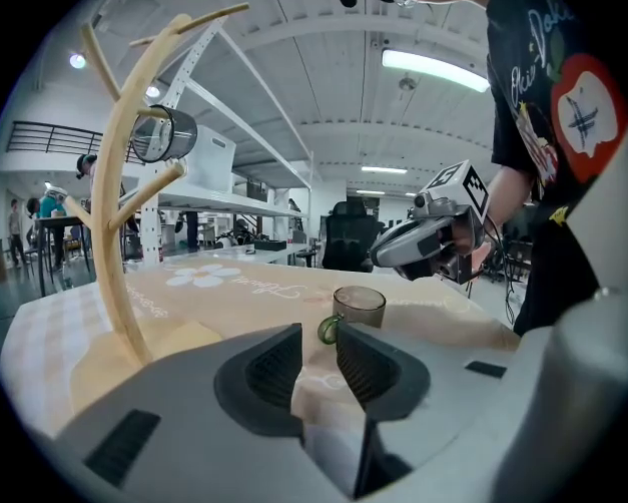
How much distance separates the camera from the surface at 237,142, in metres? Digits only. 0.804
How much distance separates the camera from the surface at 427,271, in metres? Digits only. 0.196
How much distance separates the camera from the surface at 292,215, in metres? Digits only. 1.632
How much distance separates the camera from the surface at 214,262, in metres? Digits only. 0.431
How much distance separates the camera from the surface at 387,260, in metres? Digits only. 0.157
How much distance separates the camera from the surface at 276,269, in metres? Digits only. 0.401
